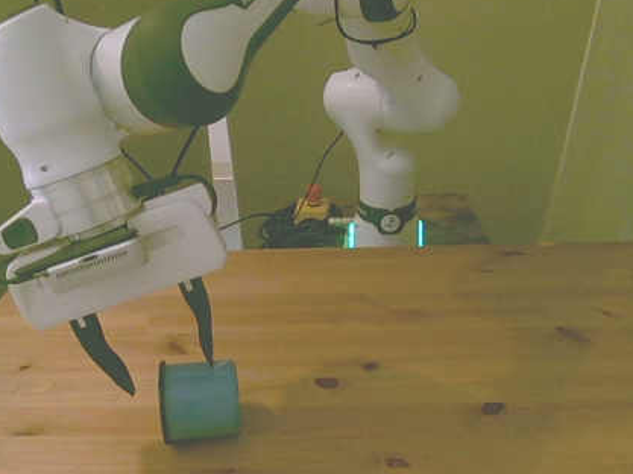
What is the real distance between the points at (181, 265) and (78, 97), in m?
0.166
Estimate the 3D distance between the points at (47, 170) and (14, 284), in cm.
11.8
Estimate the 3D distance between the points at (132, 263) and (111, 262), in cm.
1.9
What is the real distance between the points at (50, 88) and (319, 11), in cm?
46.1
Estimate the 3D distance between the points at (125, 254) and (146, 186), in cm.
6.5
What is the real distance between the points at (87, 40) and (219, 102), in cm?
13.6
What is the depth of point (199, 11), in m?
0.472
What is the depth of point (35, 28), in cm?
46.1
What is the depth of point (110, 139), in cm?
51.9
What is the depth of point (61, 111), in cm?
47.5
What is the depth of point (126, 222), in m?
0.534
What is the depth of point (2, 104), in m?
0.468
